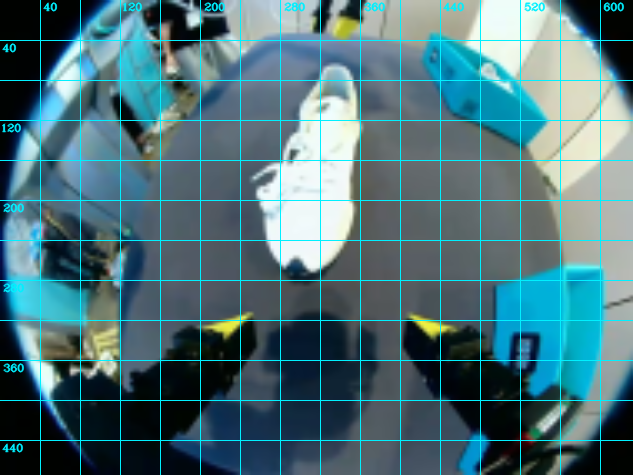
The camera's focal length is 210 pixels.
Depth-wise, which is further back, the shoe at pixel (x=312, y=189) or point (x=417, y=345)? The shoe at pixel (x=312, y=189).
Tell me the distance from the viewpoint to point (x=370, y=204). 28.6 centimetres.
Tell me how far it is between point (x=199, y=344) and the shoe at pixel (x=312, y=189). 17.2 centimetres.
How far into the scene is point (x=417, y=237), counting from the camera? 27.3 centimetres.
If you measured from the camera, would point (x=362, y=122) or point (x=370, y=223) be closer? Point (x=370, y=223).
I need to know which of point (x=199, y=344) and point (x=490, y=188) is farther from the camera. Point (x=490, y=188).
